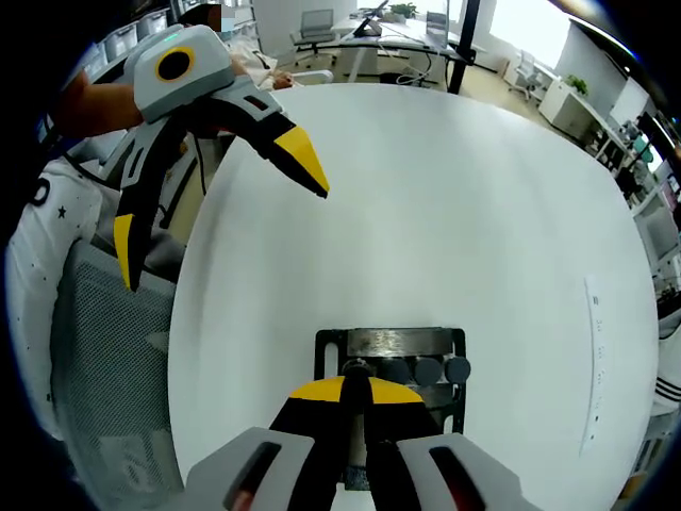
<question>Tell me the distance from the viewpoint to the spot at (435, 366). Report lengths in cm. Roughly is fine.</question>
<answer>~13 cm</answer>
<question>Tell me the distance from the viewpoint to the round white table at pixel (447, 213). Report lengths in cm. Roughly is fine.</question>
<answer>~25 cm</answer>
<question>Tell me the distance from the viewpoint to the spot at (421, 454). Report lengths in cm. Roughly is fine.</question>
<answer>~5 cm</answer>
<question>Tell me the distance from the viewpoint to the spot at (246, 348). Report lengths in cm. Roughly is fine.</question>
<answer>~19 cm</answer>
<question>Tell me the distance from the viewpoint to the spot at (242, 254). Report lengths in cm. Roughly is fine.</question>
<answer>~23 cm</answer>
